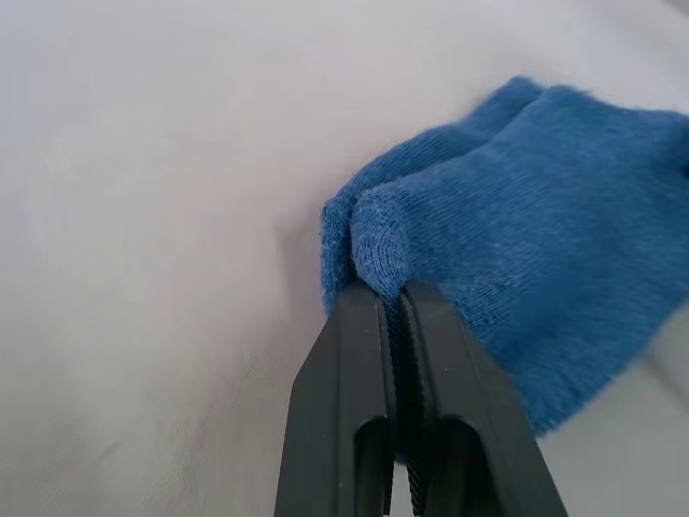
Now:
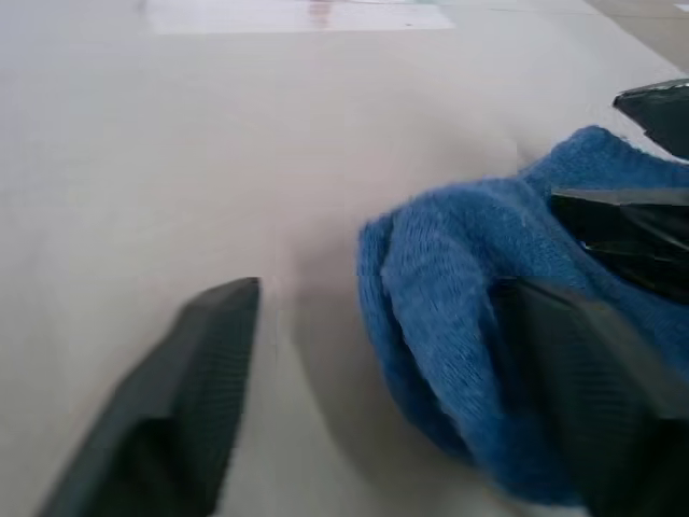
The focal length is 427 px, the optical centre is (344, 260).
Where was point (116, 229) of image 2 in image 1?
[95, 183]
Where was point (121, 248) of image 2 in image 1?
[102, 198]
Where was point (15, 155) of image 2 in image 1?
out of view
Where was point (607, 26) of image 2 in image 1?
out of view
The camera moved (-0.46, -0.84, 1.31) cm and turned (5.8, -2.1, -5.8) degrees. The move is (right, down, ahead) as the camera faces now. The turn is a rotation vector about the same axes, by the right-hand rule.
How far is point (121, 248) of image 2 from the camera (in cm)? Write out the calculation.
In image 1: (102, 198)
Lens distortion: small
Without the rotation = (102, 198) rotated by (-5.8, 2.1, 5.8) degrees = (130, 220)
Disparity in y = 220 - 248 = -28 px
Pixels from centre = 220 - 260 = -40 px
Depth = (focal length · move down - pixels from centre · move ahead) / disparity = (427 · (-0.84) - (-40) · 1.31) / (-28) = (-358.68 - (-52.4)) / (-28) = -306.28 / (-28) = 10.9 cm
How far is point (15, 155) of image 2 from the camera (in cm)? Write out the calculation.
In image 1: out of view, so can't triangulate
Depth ≈ 11.6 cm
